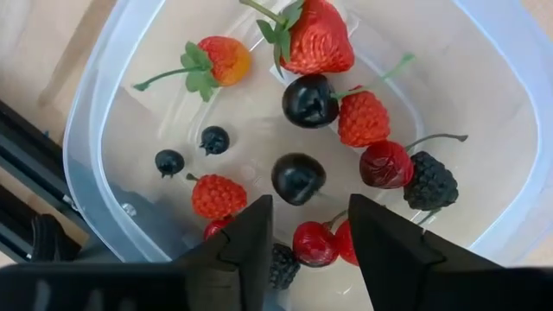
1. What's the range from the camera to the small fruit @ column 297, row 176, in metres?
From the lens, the small fruit @ column 297, row 176 is about 0.136 metres away.
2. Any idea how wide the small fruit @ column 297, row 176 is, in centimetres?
The small fruit @ column 297, row 176 is approximately 2.5 centimetres in width.
